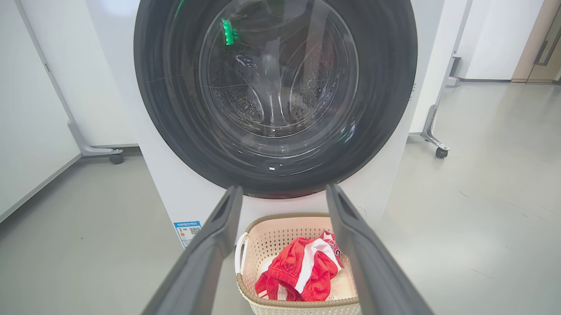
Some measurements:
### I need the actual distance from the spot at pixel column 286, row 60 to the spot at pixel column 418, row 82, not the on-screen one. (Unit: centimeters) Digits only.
26.9

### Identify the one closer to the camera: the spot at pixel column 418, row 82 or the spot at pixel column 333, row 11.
spot at pixel column 333, row 11

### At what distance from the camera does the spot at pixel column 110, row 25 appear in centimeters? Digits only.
33.7

